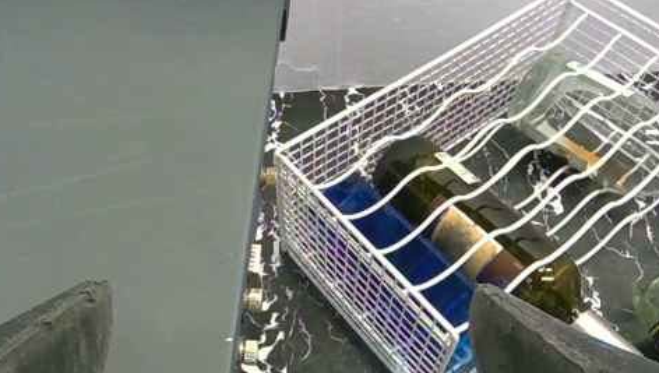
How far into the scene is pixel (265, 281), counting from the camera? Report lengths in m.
0.573 m
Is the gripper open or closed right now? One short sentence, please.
The gripper is open.
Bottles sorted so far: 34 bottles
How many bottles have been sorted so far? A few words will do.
34 bottles
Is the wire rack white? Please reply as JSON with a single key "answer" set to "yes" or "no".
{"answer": "yes"}
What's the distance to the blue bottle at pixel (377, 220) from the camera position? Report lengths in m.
0.539 m
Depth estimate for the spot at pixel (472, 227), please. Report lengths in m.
0.521 m
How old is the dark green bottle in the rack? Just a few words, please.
Can't tell from the photo.
